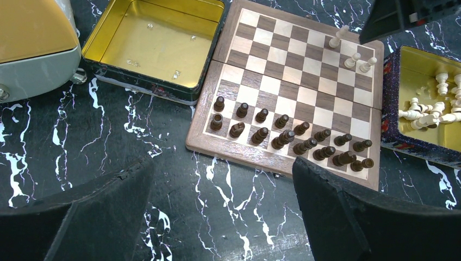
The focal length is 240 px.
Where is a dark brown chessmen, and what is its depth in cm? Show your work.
Location: (360, 145)
Opposite edges: (353, 148), (371, 142)
Size in the image = √((371 − 353)² + (148 − 142)²) = 19 px
True size ≈ 2.6 cm
Distance = focal length × true size ÷ size in the image = 240 × 2.6 ÷ 19 = 32.8 cm
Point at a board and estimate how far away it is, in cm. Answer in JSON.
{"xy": [312, 99], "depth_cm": 37.1}
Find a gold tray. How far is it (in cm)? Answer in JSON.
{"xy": [151, 38], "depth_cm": 39.7}
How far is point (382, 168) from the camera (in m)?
0.38
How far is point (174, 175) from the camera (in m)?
0.34
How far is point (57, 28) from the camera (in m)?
0.24
